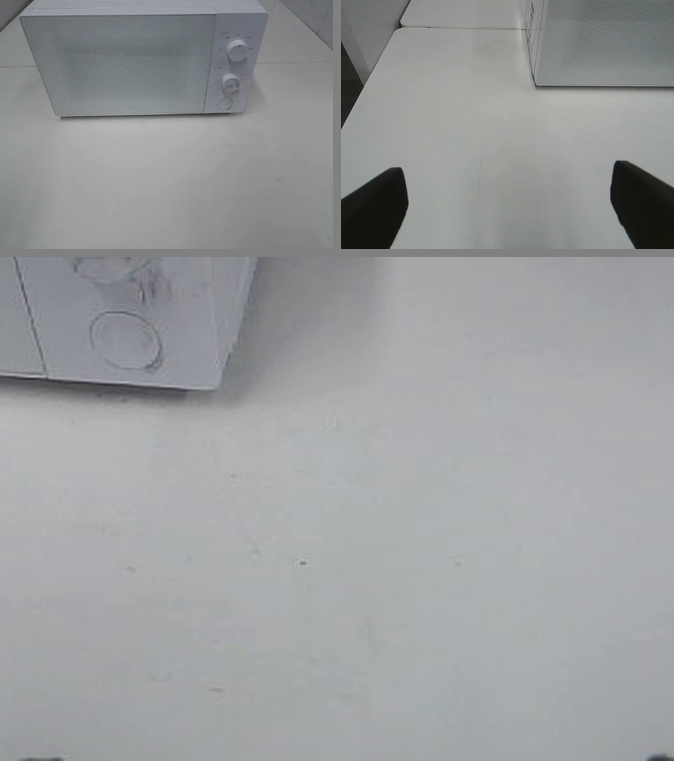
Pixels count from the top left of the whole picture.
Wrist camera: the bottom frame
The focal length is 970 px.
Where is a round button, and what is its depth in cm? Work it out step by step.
Location: (127, 339)
Endpoints: (92, 340), (158, 340)
Apparent size = 158 − 92 = 66 px
Actual size ≈ 3.4 cm
Depth = focal length × actual size ÷ apparent size = 970 × 3.4 ÷ 66 = 50.0 cm
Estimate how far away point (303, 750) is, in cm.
40.1
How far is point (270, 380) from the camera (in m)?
0.552
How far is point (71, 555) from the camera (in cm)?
46.4
